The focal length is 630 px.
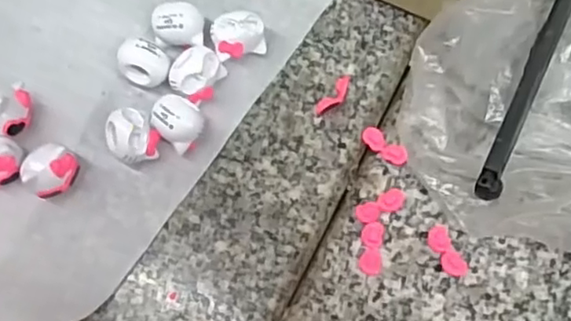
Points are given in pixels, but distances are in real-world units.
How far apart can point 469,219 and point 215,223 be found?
12.1cm

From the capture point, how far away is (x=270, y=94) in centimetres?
31.6

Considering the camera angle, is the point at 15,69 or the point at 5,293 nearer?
the point at 5,293

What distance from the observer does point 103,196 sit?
0.300 metres

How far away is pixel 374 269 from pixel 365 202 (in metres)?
0.032

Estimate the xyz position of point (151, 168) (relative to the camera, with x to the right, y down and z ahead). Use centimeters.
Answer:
(-6.6, 0.4, 30.4)

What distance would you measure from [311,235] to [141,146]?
9.0 cm

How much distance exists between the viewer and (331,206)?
30.4cm

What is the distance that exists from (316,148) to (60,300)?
140 mm

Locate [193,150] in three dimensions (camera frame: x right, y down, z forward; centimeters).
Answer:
(-4.5, -0.5, 30.4)

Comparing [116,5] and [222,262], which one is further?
[116,5]

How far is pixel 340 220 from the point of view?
30.6 cm

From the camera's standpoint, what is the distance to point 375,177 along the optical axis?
12.23 inches

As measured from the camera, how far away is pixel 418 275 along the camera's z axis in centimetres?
29.8

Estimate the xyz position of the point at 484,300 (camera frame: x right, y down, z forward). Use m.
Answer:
(0.092, 0.065, 0.294)

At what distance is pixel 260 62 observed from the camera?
0.320 m

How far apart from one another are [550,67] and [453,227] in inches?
3.68

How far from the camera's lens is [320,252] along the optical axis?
11.87 inches

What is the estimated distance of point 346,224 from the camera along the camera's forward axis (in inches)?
11.96

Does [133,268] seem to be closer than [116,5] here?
Yes
